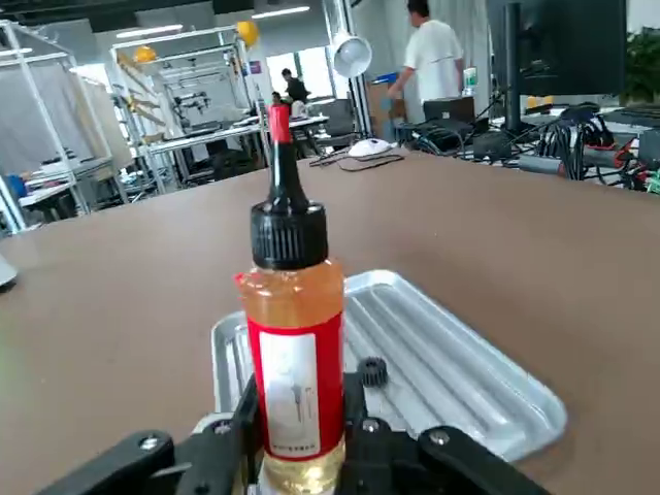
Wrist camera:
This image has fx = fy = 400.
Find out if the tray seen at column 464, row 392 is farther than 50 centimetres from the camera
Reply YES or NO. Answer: NO
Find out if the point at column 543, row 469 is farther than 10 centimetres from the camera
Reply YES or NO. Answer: YES
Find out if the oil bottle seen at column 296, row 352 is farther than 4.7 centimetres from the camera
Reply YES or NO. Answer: YES
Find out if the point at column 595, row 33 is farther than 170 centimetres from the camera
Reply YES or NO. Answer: NO
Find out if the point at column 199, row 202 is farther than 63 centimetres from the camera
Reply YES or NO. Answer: YES
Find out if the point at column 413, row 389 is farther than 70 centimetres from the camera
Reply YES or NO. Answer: NO
